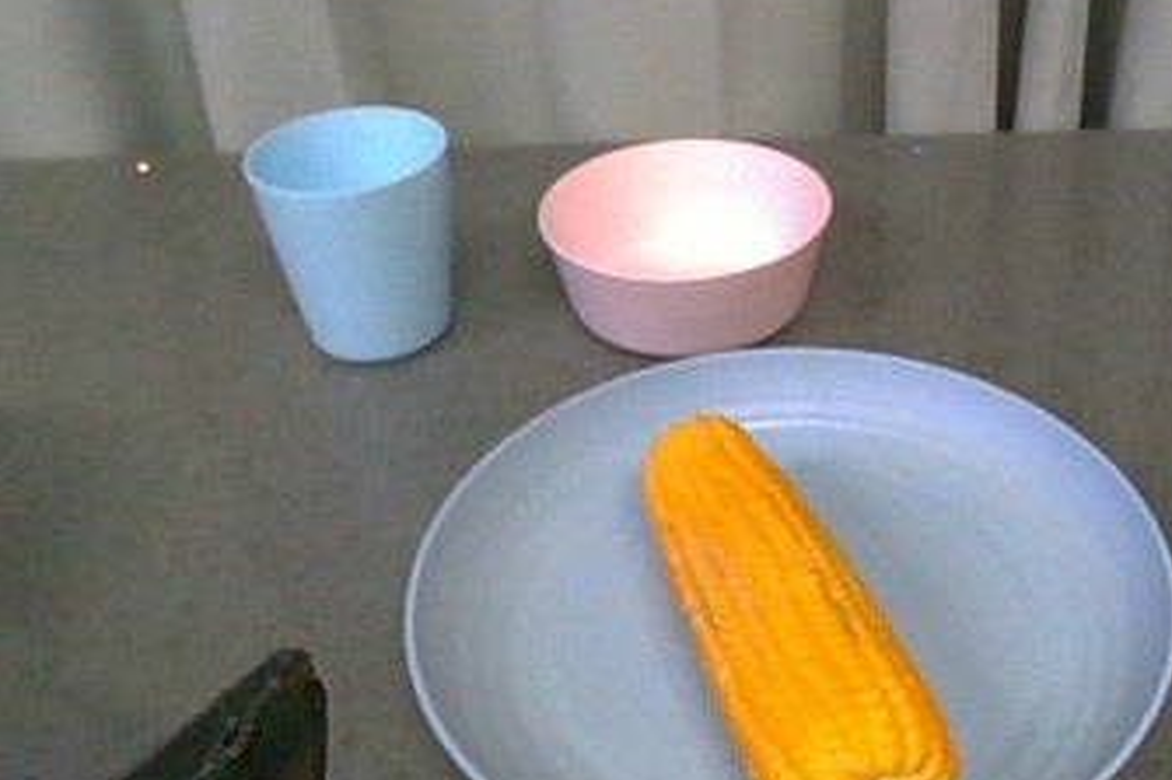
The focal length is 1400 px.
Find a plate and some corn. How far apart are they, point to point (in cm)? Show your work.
Plate: pixel (1016, 561), depth ≈ 44.7 cm
Corn: pixel (830, 711), depth ≈ 34.6 cm
Difference across the image ≈ 6.7 cm
Depth difference = 44.7 − 34.6 = 10.1 cm
Total distance = √(difference across the image² + depth difference²) = √(6.7² + 10.1²) = 12.1 cm
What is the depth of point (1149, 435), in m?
0.51
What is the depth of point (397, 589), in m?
0.45
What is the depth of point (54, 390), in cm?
54.6
